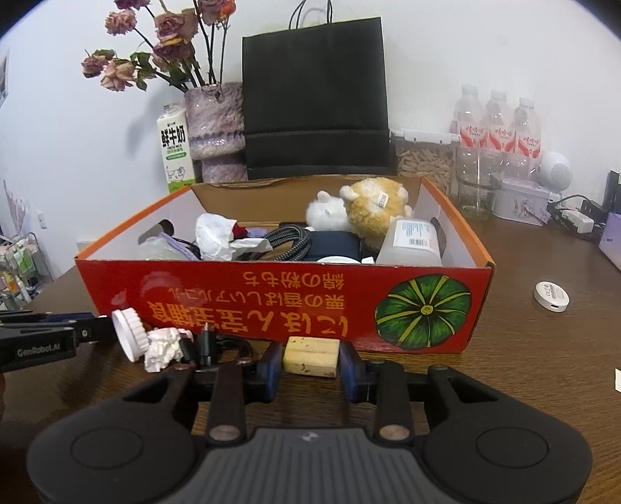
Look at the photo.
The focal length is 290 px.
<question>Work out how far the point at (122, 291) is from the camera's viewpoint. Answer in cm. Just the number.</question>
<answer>20.4</answer>
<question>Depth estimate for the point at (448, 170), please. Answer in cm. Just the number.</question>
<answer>42.3</answer>
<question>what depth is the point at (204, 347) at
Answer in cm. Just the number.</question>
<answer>18.5</answer>
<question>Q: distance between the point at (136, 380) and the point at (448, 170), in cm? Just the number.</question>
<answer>50.8</answer>
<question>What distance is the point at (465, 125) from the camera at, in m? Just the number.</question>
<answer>0.411</answer>
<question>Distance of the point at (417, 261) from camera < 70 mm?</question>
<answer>nope</answer>
